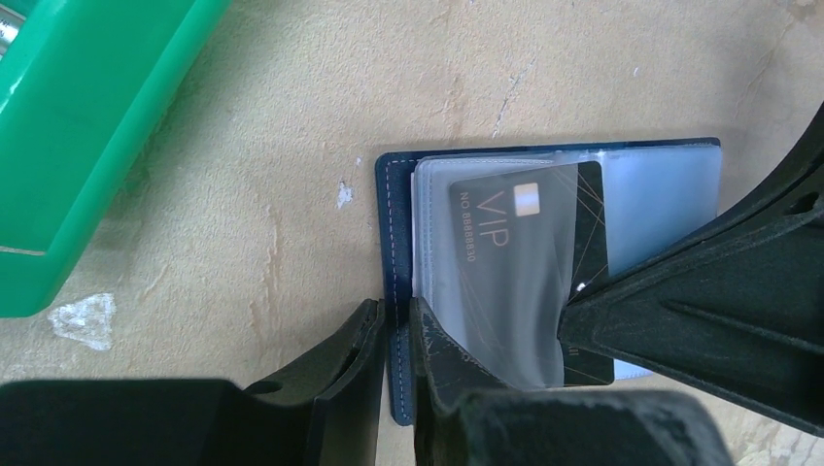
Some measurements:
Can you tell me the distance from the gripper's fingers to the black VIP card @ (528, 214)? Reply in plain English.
The separation between the fingertips and the black VIP card @ (528, 214) measures 61 mm.

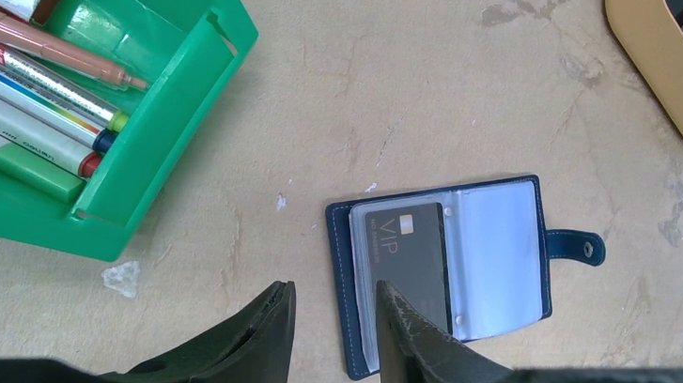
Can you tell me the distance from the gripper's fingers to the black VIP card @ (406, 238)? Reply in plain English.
The separation between the fingertips and the black VIP card @ (406, 238) measures 96 mm.

